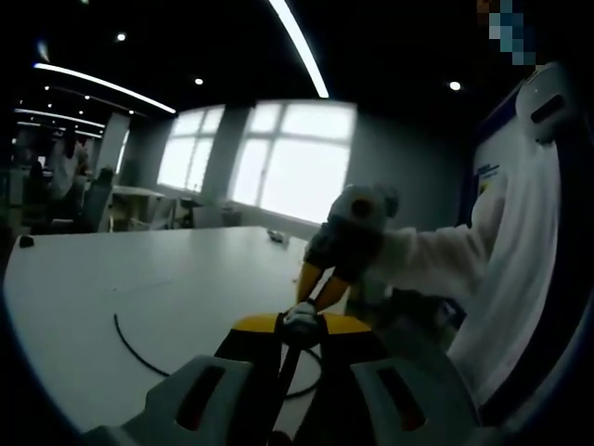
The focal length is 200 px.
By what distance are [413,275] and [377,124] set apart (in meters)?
2.481

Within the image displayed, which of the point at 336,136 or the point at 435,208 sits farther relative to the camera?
the point at 336,136

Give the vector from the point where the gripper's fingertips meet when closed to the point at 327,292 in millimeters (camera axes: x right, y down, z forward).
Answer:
(24, 11, 75)

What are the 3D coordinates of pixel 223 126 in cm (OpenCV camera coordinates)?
(-131.6, -166.5, 289.8)

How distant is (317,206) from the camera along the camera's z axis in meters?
2.534

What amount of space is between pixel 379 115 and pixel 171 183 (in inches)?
153.82

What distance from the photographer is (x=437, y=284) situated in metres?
0.278

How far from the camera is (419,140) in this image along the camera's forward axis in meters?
2.010

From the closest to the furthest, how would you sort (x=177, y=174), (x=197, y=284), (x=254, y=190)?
(x=197, y=284), (x=254, y=190), (x=177, y=174)

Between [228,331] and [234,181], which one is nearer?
[228,331]

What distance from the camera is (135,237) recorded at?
0.797 metres

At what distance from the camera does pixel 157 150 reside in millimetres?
3496

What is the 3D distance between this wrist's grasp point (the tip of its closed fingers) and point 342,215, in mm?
155

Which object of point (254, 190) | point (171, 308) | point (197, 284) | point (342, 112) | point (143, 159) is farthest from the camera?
point (143, 159)

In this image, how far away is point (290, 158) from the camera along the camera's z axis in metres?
2.620

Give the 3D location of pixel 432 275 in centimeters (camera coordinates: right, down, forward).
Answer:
(23.4, 9.1, 28.1)

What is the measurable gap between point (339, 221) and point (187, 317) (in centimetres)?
47.0

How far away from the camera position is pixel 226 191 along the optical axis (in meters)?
2.886

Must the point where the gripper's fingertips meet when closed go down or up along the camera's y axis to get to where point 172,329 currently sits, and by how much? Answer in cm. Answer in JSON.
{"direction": "down", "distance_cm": 19.8}

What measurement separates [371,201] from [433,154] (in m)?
2.522

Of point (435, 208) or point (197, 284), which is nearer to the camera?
point (197, 284)

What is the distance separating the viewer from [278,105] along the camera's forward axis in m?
2.613

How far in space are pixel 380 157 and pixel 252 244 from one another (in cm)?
185.3

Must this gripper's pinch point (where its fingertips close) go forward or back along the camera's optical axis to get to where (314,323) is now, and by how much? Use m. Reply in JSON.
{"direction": "back", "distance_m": 0.025}

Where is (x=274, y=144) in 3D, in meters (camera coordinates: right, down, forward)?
(-0.371, -1.152, 2.677)

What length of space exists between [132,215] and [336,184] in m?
3.502

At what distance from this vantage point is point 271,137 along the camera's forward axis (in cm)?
267.6
